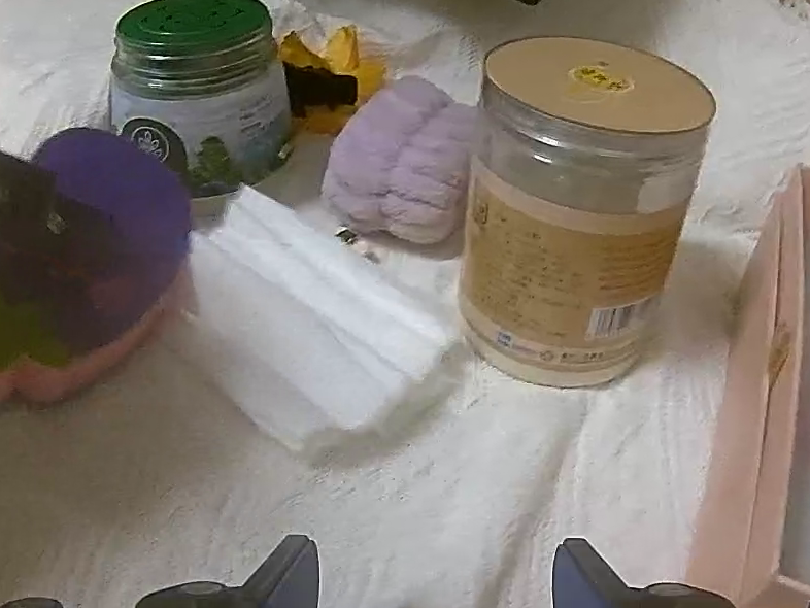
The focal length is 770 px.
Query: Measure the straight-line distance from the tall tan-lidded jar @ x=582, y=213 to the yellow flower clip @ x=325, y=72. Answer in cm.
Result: 20.0 centimeters
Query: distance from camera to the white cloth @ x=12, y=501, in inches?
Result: 8.5 inches
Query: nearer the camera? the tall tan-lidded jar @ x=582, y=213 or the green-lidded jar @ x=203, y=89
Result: the tall tan-lidded jar
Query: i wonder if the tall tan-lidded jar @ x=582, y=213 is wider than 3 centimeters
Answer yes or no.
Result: yes
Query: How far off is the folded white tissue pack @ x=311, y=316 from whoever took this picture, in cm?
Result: 25.2 centimeters
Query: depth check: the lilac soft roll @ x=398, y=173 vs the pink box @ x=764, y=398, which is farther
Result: the lilac soft roll
